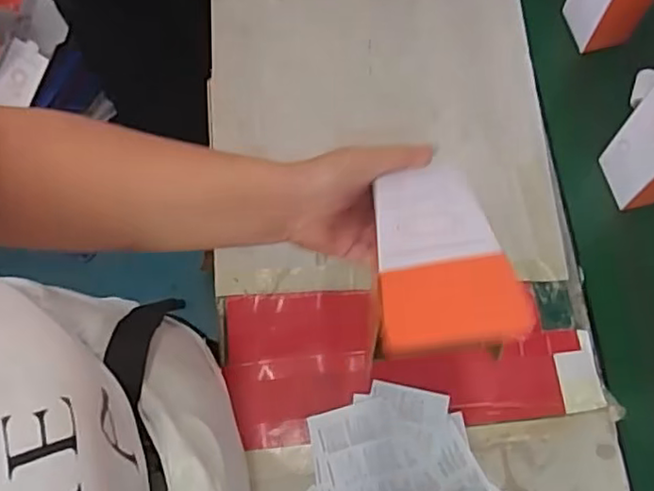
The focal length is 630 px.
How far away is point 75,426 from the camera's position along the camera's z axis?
22.5cm

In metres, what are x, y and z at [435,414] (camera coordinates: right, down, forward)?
(0.097, 0.150, 0.550)

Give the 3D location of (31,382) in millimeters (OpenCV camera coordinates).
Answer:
(-101, 47, 219)

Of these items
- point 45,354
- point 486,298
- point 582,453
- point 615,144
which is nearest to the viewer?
point 45,354

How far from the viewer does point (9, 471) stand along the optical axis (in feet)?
0.67

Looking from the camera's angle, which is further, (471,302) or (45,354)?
(471,302)

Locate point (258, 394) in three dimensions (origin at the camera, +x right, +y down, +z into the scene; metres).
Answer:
(-0.061, 0.133, 0.560)

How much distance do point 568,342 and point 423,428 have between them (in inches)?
6.25

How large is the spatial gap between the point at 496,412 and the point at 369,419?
11.5 cm

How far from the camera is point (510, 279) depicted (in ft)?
0.98

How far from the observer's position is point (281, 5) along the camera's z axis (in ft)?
2.43

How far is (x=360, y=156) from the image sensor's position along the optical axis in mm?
420

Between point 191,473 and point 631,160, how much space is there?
492 mm

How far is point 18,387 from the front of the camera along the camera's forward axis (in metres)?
0.21

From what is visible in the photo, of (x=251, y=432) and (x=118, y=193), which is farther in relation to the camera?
(x=251, y=432)

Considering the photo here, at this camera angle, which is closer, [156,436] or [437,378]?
[156,436]

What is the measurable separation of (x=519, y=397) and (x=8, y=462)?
45.5 centimetres

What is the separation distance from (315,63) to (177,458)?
49.1 centimetres

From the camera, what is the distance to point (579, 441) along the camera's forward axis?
0.54 m

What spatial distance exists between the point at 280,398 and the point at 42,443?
1.172ft

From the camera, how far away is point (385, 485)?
0.53 meters

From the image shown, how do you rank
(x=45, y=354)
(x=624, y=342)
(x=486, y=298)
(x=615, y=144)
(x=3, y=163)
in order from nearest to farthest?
(x=45, y=354)
(x=486, y=298)
(x=3, y=163)
(x=615, y=144)
(x=624, y=342)

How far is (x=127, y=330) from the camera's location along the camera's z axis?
0.42 m
